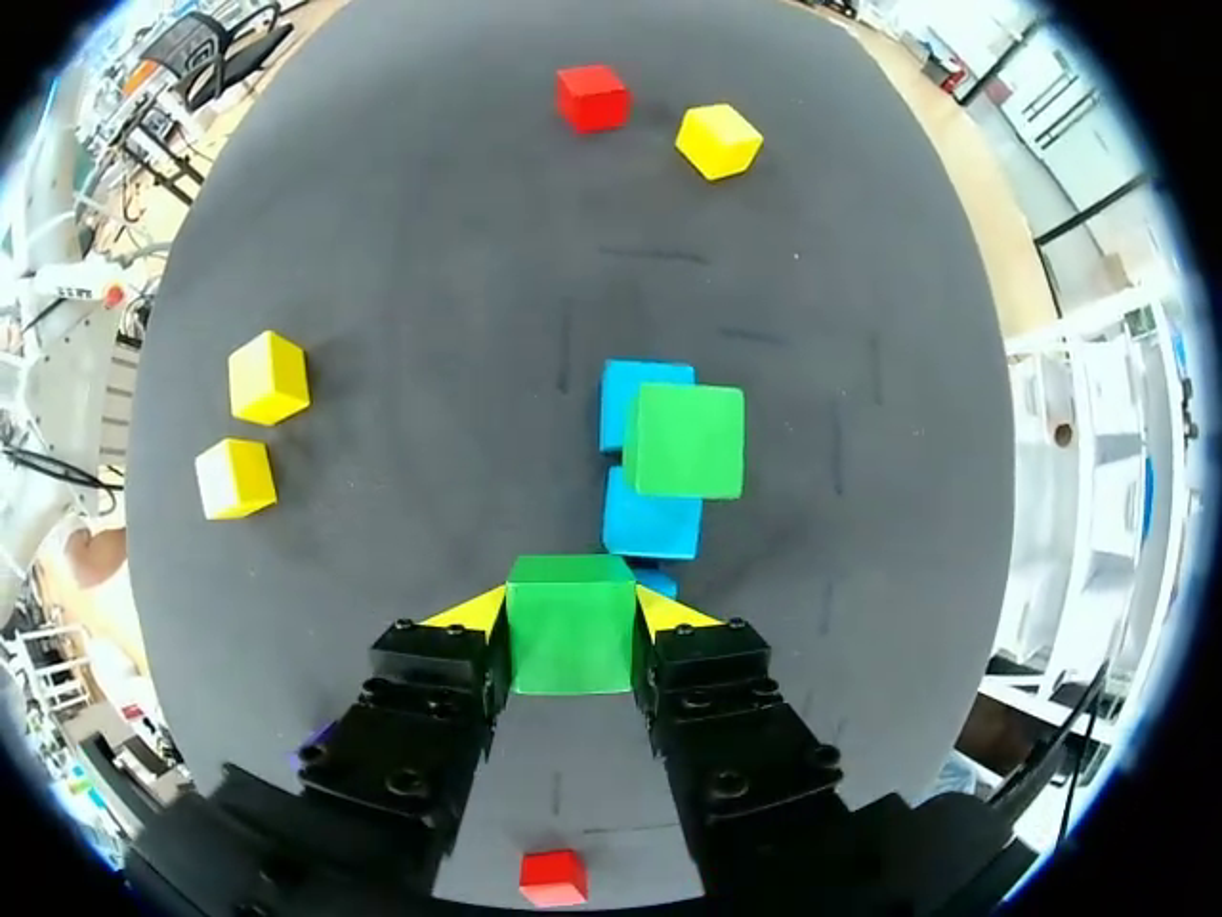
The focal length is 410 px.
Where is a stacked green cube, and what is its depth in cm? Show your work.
Position in the image: (686, 436)
Edge pixels: (681, 496), (687, 384)
Size in the image = √((687 - 681)² + (496 - 384)²) = 112 px
Physical size ≈ 3.0 cm
Distance = focal length · physical size / size in the image = 410 · 3.0 / 112 = 11.0 cm
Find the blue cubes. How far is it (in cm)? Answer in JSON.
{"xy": [650, 518], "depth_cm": 13.2}
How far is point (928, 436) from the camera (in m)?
0.17
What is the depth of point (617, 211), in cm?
17.2
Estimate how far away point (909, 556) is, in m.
0.16
